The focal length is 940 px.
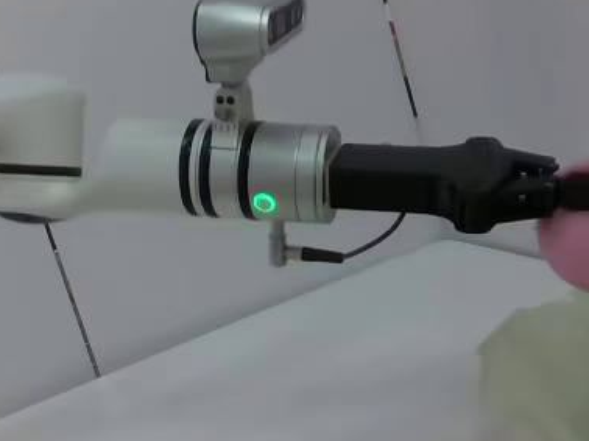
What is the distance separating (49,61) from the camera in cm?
85.5

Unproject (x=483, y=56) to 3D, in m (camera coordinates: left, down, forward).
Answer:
(-0.171, -0.148, 0.852)

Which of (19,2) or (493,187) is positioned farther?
(19,2)

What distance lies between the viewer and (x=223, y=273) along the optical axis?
957mm

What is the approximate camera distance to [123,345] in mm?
930

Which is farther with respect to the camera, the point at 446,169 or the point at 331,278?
the point at 331,278

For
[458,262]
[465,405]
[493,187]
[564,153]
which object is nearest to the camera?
[493,187]

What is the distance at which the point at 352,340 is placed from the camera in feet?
2.694

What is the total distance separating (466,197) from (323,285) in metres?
0.511

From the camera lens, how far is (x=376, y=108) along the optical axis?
985mm

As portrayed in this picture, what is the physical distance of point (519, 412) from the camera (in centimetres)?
55.5

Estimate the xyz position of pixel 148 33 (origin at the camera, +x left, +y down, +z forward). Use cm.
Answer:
(13.8, -17.7, 88.4)

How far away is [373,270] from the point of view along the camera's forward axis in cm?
100.7

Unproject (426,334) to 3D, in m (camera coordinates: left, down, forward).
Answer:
(-0.109, 0.094, 0.788)

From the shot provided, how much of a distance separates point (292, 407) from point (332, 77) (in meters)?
0.378

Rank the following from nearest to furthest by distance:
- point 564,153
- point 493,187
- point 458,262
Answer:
point 493,187 → point 564,153 → point 458,262

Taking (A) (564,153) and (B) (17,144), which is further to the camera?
(A) (564,153)

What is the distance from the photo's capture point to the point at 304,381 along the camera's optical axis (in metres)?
0.761

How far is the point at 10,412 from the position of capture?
0.894m

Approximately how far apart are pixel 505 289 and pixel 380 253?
204 mm

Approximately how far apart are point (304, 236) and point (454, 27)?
0.264 m

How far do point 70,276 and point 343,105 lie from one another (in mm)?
323

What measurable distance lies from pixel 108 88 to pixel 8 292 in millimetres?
211
